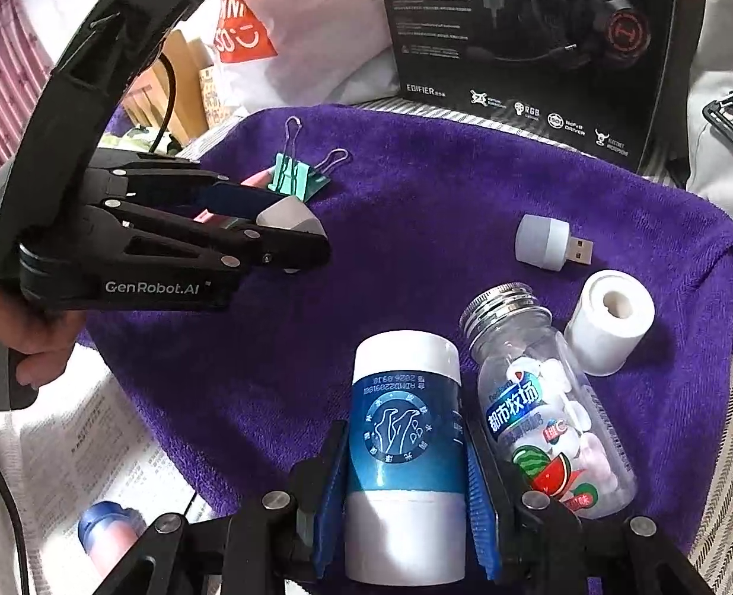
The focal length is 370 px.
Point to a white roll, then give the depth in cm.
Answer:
(612, 320), 10.0 cm

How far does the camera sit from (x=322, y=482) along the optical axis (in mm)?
79

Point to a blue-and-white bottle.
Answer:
(405, 440)

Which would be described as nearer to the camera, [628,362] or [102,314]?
[628,362]

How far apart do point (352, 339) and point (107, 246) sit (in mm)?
104

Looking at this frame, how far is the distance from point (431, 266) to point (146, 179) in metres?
0.149

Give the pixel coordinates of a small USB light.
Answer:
(547, 240)

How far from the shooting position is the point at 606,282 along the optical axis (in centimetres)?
10.9

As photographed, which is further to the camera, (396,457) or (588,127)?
(588,127)

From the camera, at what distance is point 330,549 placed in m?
0.069

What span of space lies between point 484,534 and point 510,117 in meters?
0.267

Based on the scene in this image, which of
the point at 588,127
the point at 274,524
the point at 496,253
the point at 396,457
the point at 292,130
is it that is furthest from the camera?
the point at 292,130

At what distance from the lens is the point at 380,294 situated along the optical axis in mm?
165

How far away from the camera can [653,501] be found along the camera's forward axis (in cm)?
7.2

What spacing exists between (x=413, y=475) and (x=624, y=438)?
0.275 feet

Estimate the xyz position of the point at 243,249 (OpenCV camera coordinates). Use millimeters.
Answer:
(-49, -20, 140)

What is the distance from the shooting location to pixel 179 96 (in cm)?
66.8

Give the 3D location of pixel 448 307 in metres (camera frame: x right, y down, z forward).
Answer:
(0.035, 0.004, 0.153)

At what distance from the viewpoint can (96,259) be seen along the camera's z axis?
88 mm

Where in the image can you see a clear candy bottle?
(547, 410)

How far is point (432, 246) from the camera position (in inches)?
6.92
